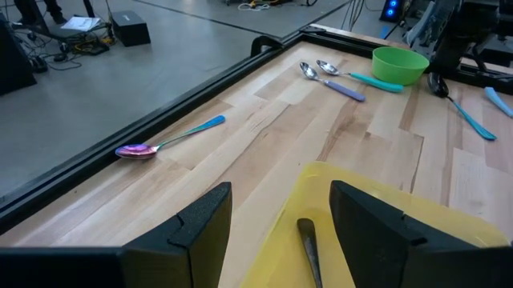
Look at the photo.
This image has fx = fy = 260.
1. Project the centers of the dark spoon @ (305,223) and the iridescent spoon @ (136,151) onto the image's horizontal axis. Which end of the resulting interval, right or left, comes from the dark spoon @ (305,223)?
Right.
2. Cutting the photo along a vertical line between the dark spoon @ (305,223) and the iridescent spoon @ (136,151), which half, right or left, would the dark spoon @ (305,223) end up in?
Right.
